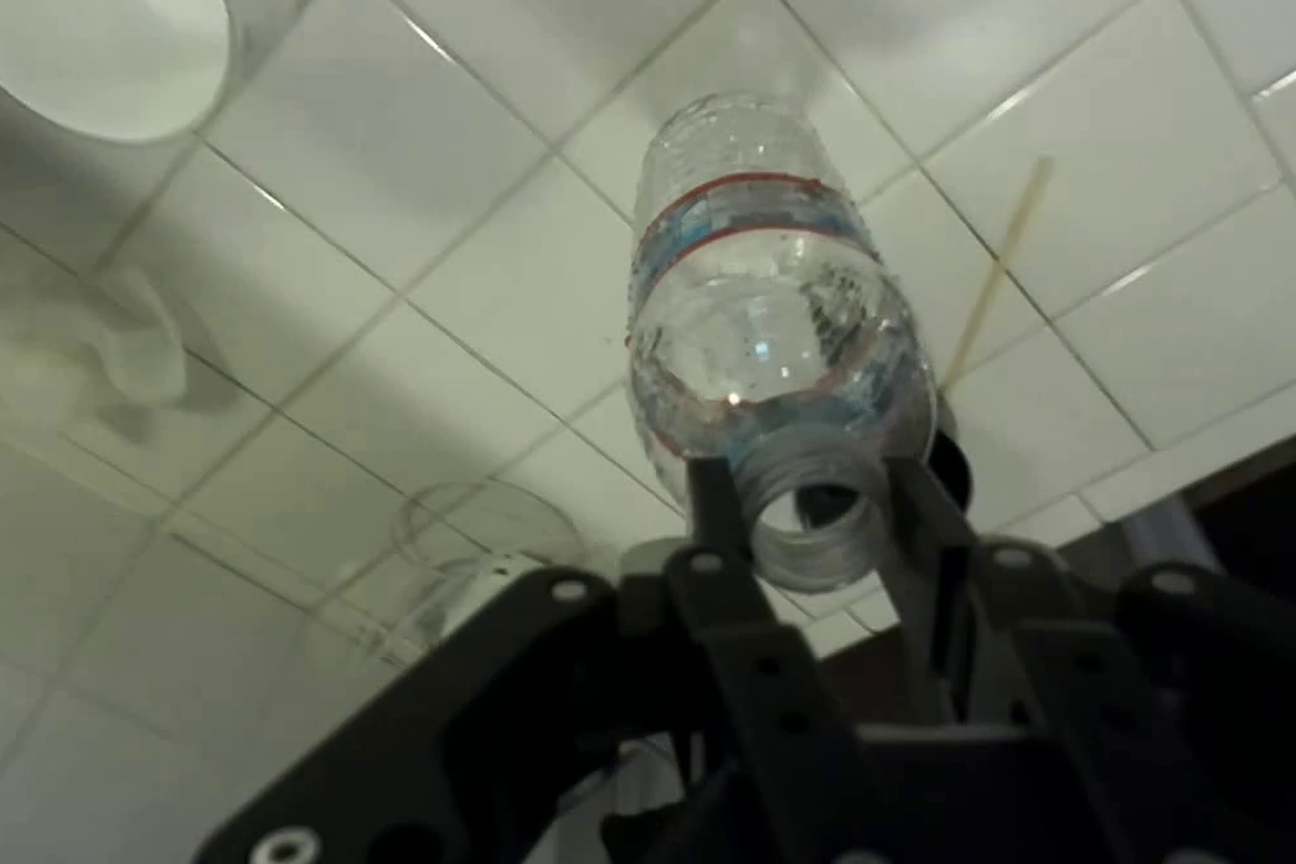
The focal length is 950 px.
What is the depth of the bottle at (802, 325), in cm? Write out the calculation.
True size: about 6.1 cm
Edge pixels: (635, 416), (893, 277)
Apparent size = sqrt((893 - 635)^2 + (416 - 277)^2) = 293 px
Depth = focal length * true size / apparent size = 950 * 6.1 / 293 = 19.8 cm
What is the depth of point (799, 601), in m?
0.605
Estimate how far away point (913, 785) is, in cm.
8.8
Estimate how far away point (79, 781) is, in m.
0.470
